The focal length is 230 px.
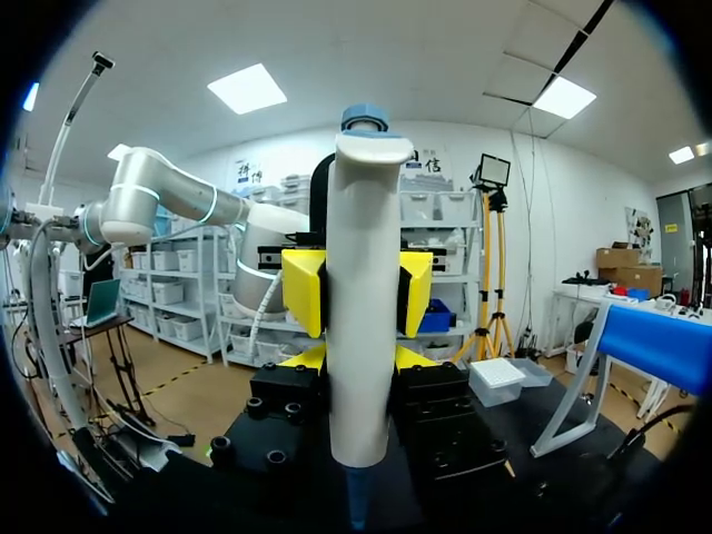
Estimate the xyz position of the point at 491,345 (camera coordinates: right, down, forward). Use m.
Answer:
(0.956, 0.628, 1.452)

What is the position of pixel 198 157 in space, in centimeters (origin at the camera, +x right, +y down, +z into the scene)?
(-240.7, -152.0, 262.6)

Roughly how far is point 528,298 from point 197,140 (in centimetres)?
445.7

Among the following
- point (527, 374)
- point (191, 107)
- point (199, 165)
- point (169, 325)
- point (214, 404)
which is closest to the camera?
point (527, 374)

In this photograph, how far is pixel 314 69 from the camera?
145.3 cm

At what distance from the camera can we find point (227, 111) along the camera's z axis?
1.835m

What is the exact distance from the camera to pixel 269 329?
7.227 feet

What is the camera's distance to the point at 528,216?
2072 mm

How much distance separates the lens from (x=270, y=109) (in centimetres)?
196.4

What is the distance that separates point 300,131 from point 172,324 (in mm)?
2824

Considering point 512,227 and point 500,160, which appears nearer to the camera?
point 500,160

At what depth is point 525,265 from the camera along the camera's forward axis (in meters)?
2.076

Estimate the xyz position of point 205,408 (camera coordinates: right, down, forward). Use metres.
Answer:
(-1.154, 1.105, 1.189)

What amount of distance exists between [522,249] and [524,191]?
66.6 centimetres

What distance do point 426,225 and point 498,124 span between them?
1.742m

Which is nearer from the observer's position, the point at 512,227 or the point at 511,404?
the point at 511,404

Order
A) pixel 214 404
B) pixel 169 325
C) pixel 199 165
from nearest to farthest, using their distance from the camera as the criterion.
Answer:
pixel 214 404 → pixel 169 325 → pixel 199 165

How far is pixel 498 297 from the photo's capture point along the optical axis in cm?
173.0

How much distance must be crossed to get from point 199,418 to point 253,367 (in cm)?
96.2

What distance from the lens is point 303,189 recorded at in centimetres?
183.9

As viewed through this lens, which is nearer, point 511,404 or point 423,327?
point 511,404

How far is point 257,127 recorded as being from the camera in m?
2.267

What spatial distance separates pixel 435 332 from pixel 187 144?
143.59 inches
